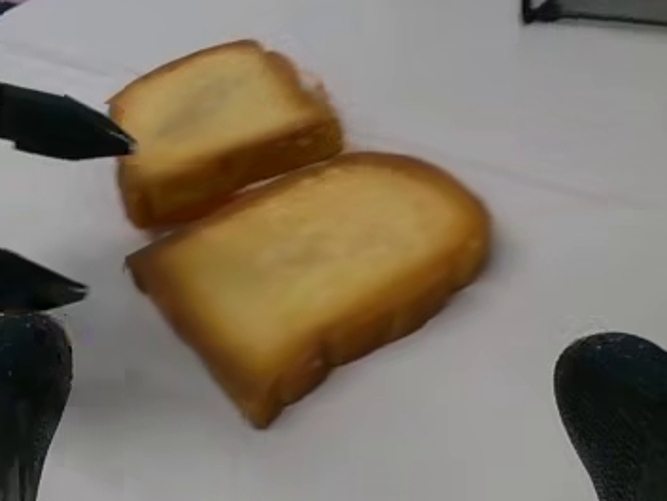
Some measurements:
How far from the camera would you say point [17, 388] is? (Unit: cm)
8.1 cm or so.

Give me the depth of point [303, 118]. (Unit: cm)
Maybe 37.7 cm.

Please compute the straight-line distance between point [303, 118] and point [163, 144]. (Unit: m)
They're about 0.074 m apart.

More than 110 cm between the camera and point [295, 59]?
No.

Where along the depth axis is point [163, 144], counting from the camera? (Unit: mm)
385 mm.

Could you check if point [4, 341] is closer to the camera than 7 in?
Yes.

